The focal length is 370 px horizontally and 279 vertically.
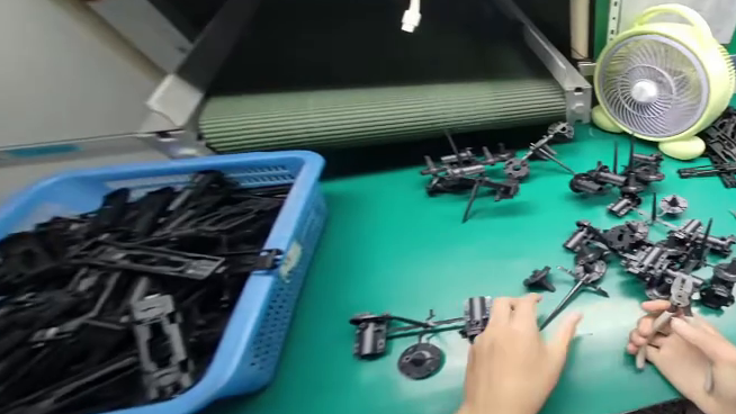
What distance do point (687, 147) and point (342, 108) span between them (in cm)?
48.6

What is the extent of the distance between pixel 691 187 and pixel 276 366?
1.789 ft

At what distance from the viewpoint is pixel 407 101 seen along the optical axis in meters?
0.545

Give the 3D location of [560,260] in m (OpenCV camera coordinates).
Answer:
(0.191, 0.083, 0.393)

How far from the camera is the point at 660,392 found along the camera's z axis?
0.830 feet

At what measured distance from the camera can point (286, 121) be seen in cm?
59.5

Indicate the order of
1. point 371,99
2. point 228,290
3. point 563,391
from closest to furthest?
point 563,391 → point 228,290 → point 371,99

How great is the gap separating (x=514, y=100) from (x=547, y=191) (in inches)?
6.67

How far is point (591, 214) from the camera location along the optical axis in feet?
1.406

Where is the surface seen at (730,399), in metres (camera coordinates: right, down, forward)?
(0.241, 0.202, 0.191)

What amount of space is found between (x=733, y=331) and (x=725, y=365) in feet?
0.404

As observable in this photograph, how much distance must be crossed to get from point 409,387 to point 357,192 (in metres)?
0.356

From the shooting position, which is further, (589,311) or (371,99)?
(371,99)

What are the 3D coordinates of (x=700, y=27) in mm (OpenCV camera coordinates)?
(337, -287, 311)

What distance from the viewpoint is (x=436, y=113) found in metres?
0.529

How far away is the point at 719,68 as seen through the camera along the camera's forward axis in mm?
321

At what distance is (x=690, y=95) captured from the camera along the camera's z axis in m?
0.365

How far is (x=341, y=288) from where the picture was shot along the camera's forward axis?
47.9 centimetres

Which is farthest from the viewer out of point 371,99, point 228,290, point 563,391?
point 371,99

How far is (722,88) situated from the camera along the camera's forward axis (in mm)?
332

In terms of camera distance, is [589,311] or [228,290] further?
[228,290]

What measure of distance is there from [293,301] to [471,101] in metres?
0.359
